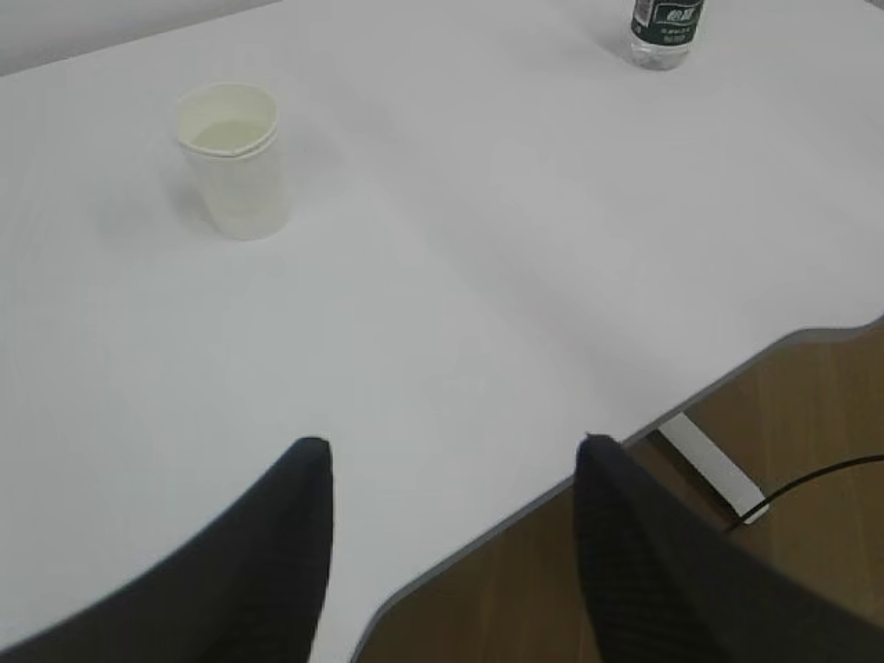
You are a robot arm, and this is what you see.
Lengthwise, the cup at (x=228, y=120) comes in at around ten centimetres.
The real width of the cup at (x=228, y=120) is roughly five centimetres.
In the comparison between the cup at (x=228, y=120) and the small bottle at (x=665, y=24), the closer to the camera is the cup.
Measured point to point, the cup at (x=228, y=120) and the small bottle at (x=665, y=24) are thirty-nine centimetres apart.
